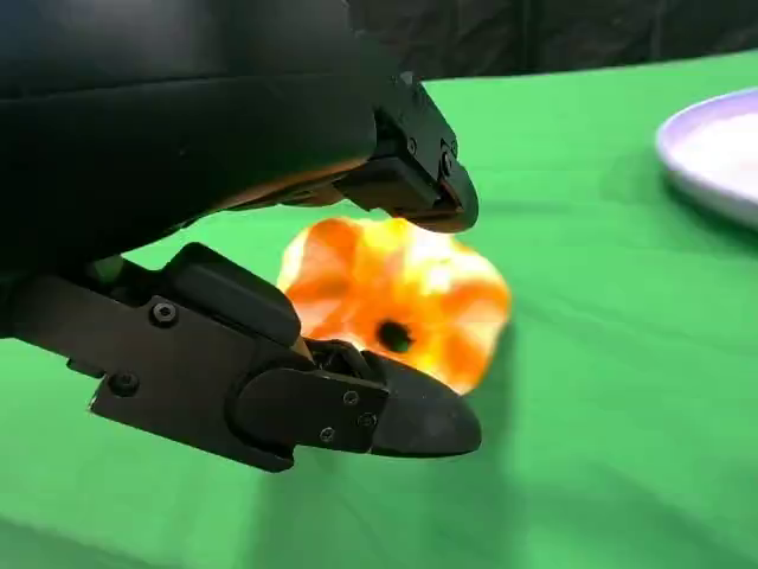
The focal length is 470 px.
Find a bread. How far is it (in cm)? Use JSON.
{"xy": [396, 301], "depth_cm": 20.1}
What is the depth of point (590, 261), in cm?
24.0
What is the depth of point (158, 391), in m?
0.08
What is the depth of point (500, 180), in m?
0.34
